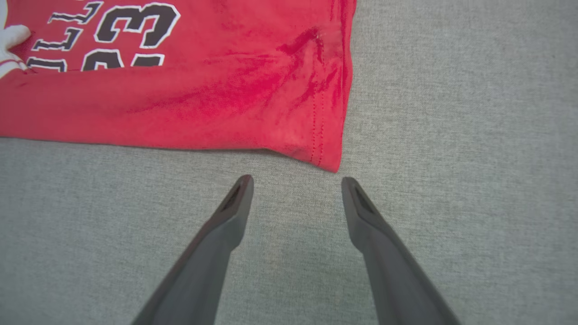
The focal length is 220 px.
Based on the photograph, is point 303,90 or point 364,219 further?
point 303,90

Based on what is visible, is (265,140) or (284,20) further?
(284,20)

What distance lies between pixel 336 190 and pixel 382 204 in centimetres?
2.9

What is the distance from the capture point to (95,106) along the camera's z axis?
0.170 meters

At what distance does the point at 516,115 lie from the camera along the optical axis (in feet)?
0.442

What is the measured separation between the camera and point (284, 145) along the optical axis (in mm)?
141

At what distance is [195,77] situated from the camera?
6.21 inches

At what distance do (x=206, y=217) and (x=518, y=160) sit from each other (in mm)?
200

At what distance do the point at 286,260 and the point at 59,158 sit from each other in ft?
0.661

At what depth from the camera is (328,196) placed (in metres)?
0.141

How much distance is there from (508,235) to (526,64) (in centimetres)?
11.6

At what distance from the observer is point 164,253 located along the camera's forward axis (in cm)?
15.2

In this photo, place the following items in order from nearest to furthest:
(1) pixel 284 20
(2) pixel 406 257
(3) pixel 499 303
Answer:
(2) pixel 406 257
(3) pixel 499 303
(1) pixel 284 20

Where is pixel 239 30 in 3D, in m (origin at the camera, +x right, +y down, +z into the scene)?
(-0.038, -0.101, 0.169)

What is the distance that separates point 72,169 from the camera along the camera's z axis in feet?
0.563

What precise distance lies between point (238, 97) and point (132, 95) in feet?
0.276

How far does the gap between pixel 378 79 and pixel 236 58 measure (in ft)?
0.330

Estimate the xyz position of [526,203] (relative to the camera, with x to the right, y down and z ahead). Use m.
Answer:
(0.141, 0.025, 0.125)

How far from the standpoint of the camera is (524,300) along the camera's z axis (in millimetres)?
117

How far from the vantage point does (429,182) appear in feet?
0.440

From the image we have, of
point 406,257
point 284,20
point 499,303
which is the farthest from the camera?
point 284,20

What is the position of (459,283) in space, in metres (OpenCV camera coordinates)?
(0.099, 0.071, 0.124)

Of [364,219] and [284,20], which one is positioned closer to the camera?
[364,219]
